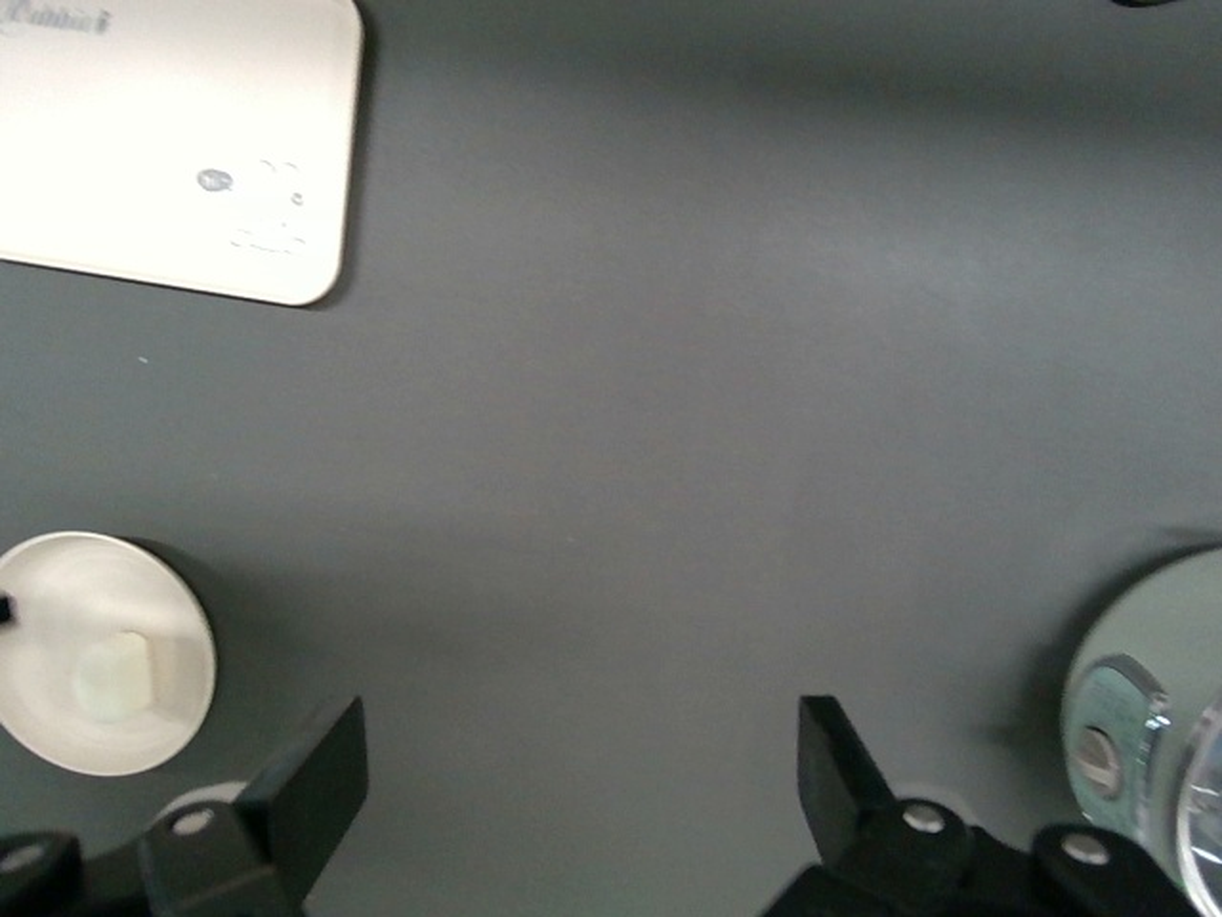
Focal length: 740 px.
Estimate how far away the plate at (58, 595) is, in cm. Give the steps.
True size ≈ 20.0 cm
Edges: (109, 537), (109, 776)
Apparent size = 776 − 537 = 239 px
Depth = focal length × true size ÷ apparent size = 740 × 20.0 ÷ 239 = 61.9 cm
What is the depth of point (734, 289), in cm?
51.3
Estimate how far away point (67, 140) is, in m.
0.538
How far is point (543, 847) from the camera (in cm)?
58.9
